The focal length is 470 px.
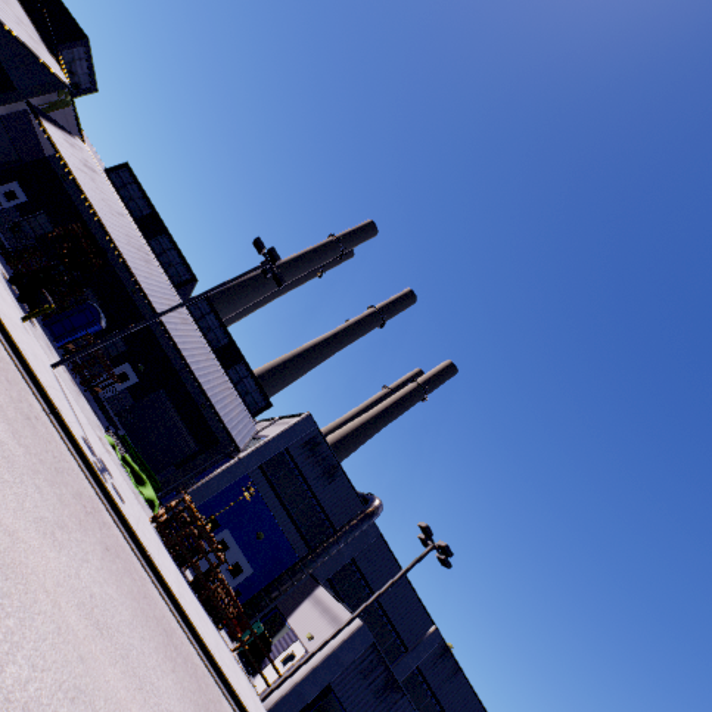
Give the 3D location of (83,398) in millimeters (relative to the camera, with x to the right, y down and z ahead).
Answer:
(-13802, 2182, 23365)

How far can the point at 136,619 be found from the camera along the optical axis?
957 cm

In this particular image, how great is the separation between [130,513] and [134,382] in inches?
772

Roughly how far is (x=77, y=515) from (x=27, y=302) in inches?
636

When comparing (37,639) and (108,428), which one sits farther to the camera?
(108,428)

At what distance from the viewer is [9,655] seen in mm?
4542

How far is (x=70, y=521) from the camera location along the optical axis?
30.2 feet

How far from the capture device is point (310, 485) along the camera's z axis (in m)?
28.7

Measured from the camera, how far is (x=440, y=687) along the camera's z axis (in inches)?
1178

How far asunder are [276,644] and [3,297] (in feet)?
63.7

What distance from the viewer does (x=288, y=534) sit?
27750 millimetres

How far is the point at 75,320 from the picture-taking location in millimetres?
26662

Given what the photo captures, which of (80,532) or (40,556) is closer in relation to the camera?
(40,556)

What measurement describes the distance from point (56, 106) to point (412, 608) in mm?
38486

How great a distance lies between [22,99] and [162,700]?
32.2 meters

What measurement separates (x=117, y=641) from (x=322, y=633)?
1629 cm

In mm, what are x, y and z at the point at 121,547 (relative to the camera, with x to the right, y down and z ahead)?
(-6239, 5092, 12263)

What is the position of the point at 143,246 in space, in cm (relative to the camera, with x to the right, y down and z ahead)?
(-1517, -771, 3320)

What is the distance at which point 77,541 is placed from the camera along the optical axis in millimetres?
8860

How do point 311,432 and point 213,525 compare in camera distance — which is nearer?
point 213,525

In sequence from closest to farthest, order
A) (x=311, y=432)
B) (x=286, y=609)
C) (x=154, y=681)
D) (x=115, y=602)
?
1. (x=154, y=681)
2. (x=115, y=602)
3. (x=286, y=609)
4. (x=311, y=432)

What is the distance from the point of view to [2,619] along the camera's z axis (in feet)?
15.7

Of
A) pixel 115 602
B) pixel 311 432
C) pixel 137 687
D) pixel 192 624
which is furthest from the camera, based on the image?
pixel 311 432
